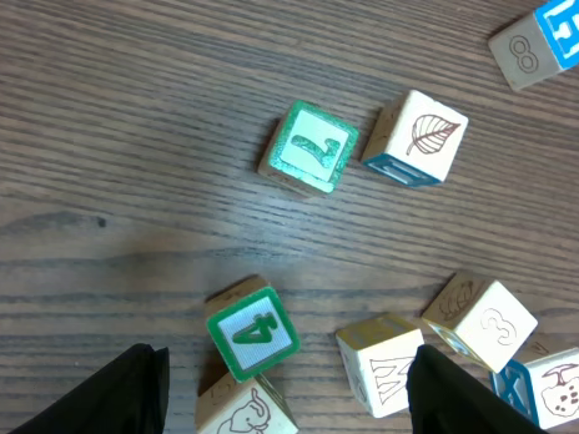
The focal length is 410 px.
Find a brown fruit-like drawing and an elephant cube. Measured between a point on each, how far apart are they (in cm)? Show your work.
Brown fruit-like drawing: pixel (563, 397), depth ≈ 18.3 cm
Elephant cube: pixel (543, 382), depth ≈ 18.1 cm
Offset across the image ≈ 1.3 cm
Depth offset = 18.3 - 18.1 = 0.2 cm
Straight-line distance = √(offset across the image² + depth offset²) = √(1.3² + 0.2²) = 1.3 cm
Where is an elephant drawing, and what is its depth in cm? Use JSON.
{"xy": [241, 430], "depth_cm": 15.9}
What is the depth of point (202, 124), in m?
0.186
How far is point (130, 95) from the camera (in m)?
0.181
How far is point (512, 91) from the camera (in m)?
0.212
